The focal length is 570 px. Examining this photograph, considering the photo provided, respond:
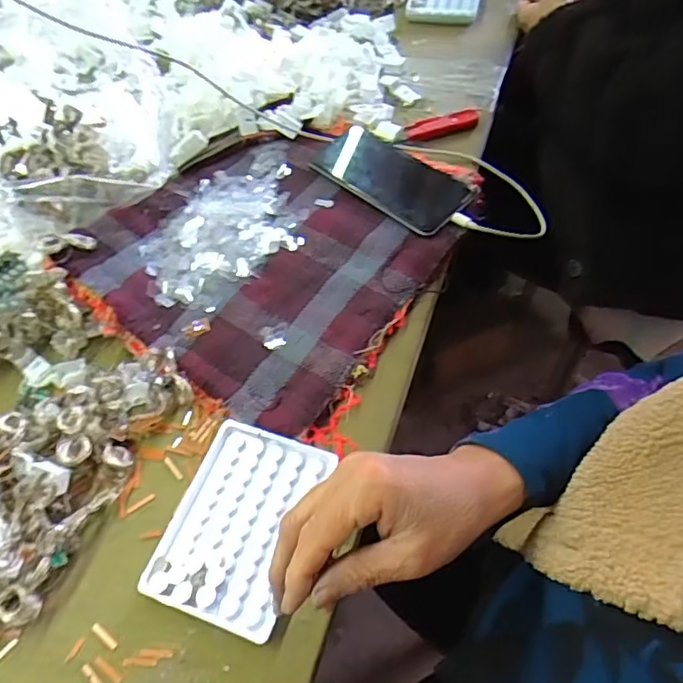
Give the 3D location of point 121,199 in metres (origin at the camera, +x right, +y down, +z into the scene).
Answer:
(-0.210, -0.135, 0.542)

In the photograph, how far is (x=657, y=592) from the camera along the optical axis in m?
0.26

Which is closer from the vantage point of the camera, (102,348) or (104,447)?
(104,447)

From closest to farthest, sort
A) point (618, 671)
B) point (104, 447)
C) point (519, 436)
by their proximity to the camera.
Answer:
point (618, 671)
point (519, 436)
point (104, 447)

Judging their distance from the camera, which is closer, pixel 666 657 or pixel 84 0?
pixel 666 657

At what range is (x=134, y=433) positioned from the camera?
1.459 ft

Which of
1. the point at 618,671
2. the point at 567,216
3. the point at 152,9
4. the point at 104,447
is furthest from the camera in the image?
the point at 152,9

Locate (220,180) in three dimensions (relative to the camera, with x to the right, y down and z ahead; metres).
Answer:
(-0.124, -0.164, 0.582)

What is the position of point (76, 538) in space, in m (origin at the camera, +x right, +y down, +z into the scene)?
(-0.185, 0.137, 0.397)

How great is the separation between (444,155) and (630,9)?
25.5cm

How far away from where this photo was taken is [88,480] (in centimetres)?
42.6

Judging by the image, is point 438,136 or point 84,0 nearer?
point 438,136

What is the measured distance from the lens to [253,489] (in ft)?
1.34

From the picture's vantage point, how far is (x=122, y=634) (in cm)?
36.5

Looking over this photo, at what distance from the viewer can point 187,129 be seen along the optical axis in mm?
639

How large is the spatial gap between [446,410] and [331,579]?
1014 mm

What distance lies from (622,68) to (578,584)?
527 millimetres

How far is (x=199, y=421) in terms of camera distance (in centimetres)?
45.0

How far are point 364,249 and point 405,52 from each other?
367mm

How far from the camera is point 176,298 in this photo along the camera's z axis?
1.624ft

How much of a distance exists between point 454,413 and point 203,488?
0.95 metres

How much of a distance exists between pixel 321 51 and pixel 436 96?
145 millimetres

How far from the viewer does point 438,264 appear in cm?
50.7
